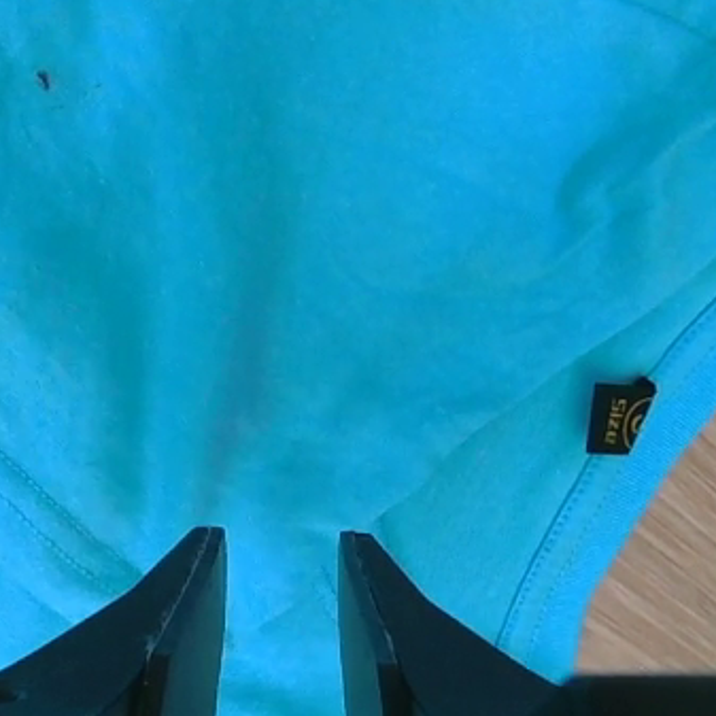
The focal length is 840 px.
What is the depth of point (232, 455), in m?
0.177
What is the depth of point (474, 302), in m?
0.175
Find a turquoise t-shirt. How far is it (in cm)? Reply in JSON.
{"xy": [37, 258], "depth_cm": 14.5}
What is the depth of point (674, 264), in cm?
17.3
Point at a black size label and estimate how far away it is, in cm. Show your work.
Position in the image: (617, 404)
Edge pixels: (616, 452), (625, 385)
Span in the image = √((625 - 616)² + (452 - 385)²) = 68 px
Physical span ≈ 1.5 cm
Distance = focal length · physical span / span in the image = 840 · 1.5 / 68 = 18.5 cm
